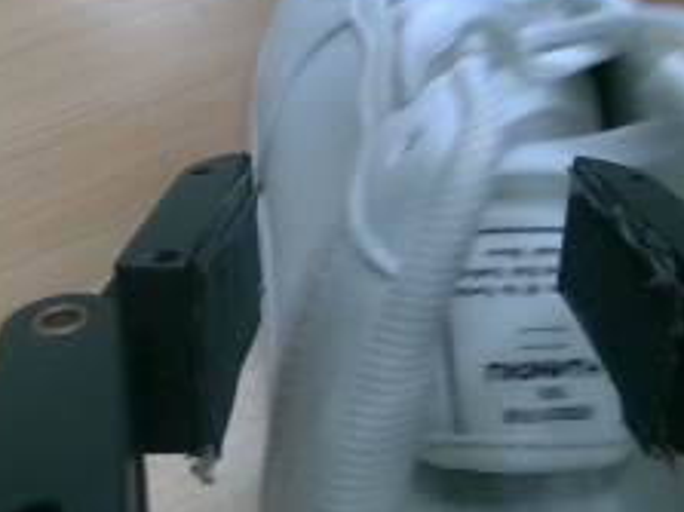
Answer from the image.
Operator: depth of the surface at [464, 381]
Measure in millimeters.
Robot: 121 mm
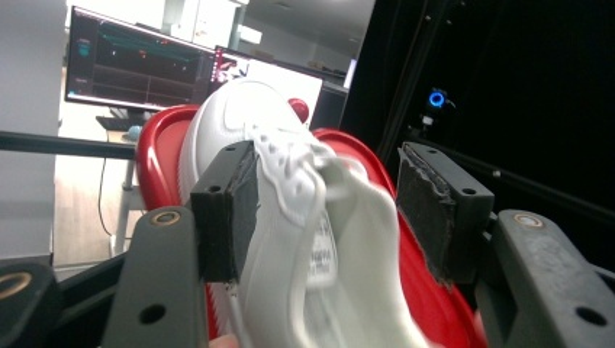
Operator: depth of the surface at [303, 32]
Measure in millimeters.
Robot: 4013 mm
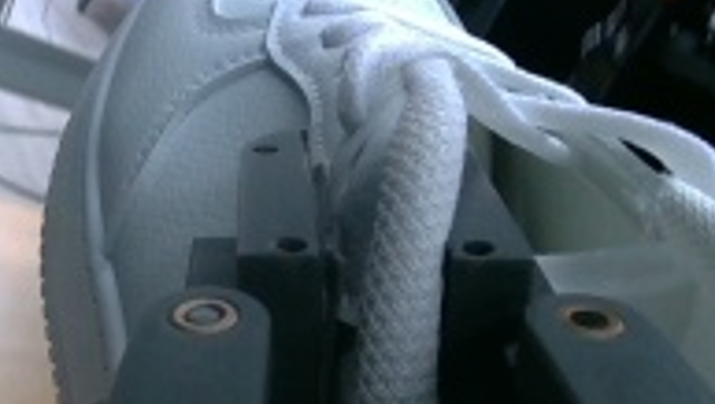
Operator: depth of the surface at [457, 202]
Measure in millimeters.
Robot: 100 mm
